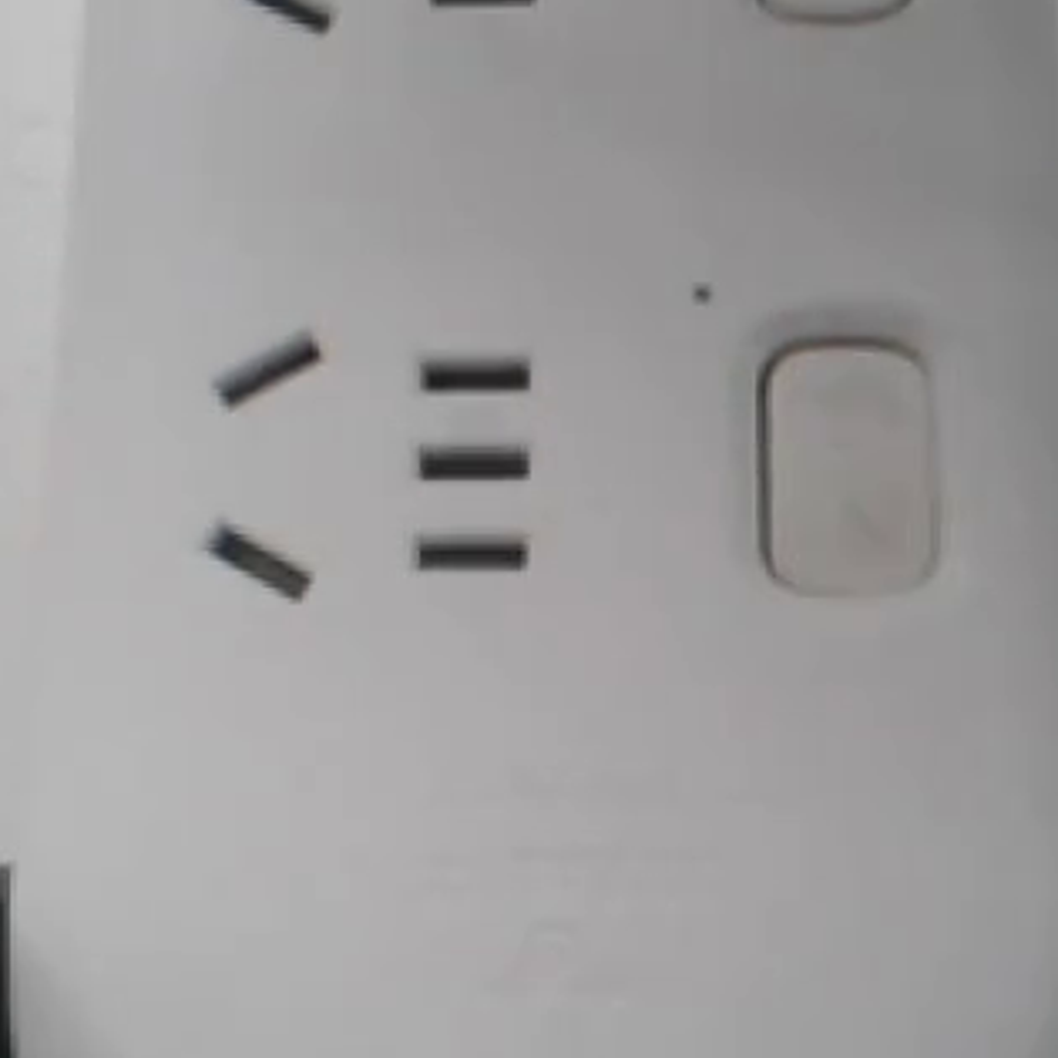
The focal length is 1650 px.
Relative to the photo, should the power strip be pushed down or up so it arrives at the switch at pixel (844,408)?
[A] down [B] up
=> B
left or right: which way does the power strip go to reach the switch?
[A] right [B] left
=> A
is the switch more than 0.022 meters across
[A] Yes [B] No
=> B
